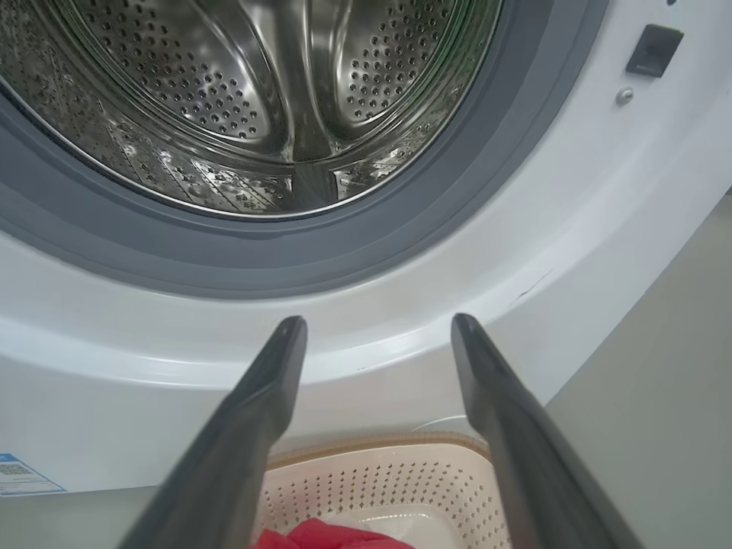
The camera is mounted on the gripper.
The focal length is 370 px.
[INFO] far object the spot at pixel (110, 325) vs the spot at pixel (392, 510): The spot at pixel (392, 510).
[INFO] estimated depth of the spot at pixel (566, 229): 240 millimetres.
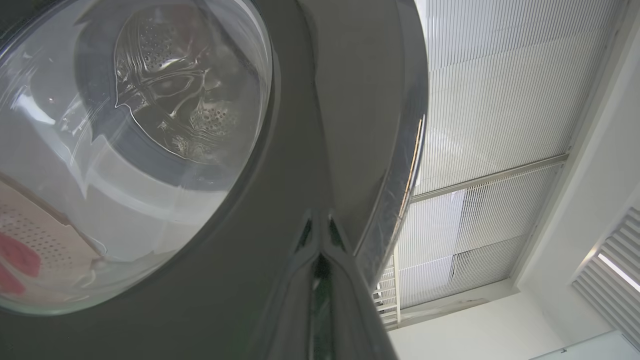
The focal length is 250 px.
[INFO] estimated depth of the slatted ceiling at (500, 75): 1394 millimetres.
